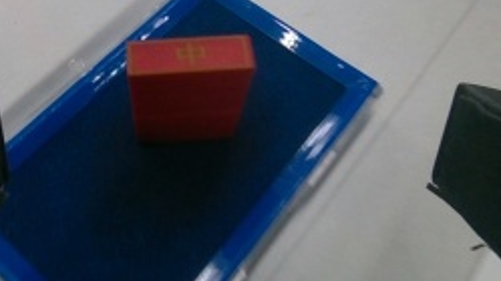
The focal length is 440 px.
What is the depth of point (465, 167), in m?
0.083
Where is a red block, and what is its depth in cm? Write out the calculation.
Location: (190, 73)
Edges: (132, 92), (249, 85)
Size in the image = √((249 − 132)² + (92 − 85)²) = 117 px
Actual size ≈ 3.1 cm
Depth = focal length × actual size ÷ size in the image = 440 × 3.1 ÷ 117 = 11.7 cm
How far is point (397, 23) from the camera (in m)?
0.192
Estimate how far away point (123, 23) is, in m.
0.186
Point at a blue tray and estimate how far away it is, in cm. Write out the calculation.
Location: (121, 237)
Edges: (61, 97), (257, 243)
Size in the image = √((257 − 61)² + (243 − 97)²) = 244 px
Actual size ≈ 8.0 cm
Depth = focal length × actual size ÷ size in the image = 440 × 8.0 ÷ 244 = 14.4 cm
